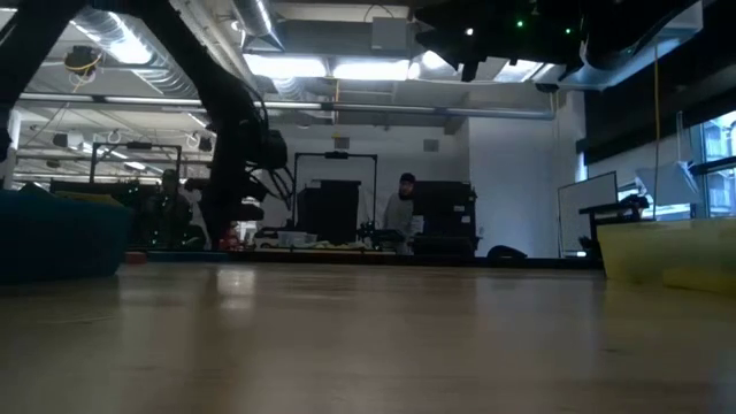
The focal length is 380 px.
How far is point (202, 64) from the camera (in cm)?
59.7
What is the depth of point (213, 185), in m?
0.649
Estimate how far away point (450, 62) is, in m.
0.553
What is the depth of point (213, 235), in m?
0.681
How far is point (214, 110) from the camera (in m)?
0.644
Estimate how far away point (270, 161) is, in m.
0.705
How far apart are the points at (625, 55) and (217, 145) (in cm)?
60.0
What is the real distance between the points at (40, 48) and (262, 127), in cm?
30.3
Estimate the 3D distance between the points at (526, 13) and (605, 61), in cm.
11.6
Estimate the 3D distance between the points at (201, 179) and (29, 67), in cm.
30.9
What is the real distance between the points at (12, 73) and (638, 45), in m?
0.725
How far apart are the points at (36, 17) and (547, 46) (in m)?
0.615
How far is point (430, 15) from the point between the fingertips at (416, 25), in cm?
4.1
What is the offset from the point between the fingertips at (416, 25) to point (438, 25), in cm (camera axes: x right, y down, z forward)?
2.3, 1.9, -3.8
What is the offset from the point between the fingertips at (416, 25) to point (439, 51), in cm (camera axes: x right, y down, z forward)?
3.6, 2.7, 2.0
